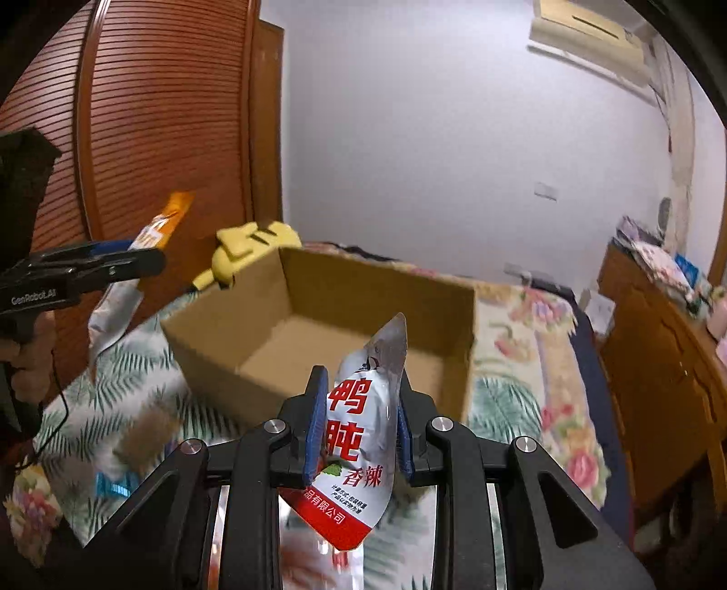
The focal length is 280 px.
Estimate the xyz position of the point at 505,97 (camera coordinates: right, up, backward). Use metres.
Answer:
(0.928, 1.262, -1.206)

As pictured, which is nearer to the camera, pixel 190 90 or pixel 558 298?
pixel 190 90

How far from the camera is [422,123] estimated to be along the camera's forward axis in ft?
4.940

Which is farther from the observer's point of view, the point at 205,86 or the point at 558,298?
the point at 558,298

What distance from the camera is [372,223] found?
6.580 feet

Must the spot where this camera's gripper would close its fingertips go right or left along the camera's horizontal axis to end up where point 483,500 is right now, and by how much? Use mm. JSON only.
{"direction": "right", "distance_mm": 28}

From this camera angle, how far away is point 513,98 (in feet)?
3.883

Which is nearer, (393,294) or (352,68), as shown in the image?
(393,294)

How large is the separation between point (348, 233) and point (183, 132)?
1526 mm

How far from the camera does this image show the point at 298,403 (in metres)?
0.094

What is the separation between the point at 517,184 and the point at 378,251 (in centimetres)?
114.2

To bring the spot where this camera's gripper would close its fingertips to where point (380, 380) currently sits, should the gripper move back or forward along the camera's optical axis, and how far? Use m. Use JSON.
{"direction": "back", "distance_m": 0.019}

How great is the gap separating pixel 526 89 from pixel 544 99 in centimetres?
13.2

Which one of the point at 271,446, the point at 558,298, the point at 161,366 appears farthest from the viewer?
the point at 558,298

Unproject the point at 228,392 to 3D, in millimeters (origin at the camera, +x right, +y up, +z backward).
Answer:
(-125, -90, -244)

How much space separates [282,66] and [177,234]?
1.736 metres

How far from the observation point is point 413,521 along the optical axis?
0.670ft

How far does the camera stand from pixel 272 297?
42.7 centimetres

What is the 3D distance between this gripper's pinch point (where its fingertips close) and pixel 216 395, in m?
0.217

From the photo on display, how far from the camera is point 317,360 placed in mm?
395

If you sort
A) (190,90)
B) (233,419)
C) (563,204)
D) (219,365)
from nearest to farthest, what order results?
(219,365) → (233,419) → (190,90) → (563,204)

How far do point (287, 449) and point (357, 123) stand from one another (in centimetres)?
202.3

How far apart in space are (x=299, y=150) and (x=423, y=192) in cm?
99.1

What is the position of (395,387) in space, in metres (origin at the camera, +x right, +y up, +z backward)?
(0.015, -0.033, -0.102)

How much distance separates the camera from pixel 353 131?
1691 millimetres

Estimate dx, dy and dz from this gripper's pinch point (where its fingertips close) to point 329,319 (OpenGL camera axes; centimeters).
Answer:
(-4.5, 0.6, -32.8)

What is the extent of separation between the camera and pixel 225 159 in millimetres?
920
